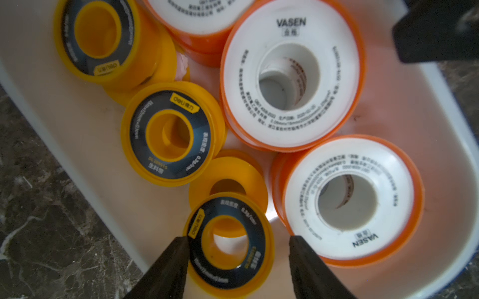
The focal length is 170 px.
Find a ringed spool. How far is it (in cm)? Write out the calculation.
Location: (376, 204)
Endpoints: (332, 138), (369, 264)
Span in pixels = sqrt((369 - 332)^2 + (264 - 138)^2) = 131 px
Actual span ≈ 7.1 cm
Depth = focal length * actual span / span in pixels = 170 * 7.1 / 131 = 9.2 cm
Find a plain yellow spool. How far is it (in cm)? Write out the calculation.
Location: (160, 142)
Endpoints: (131, 99), (210, 162)
Span in pixels = sqrt((210 - 131)^2 + (162 - 99)^2) = 101 px
Actual span ≈ 5.7 cm
Depth = focal length * actual span / span in pixels = 170 * 5.7 / 101 = 9.6 cm
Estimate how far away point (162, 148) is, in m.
0.103
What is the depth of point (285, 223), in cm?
10.0
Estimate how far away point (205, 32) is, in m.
0.087
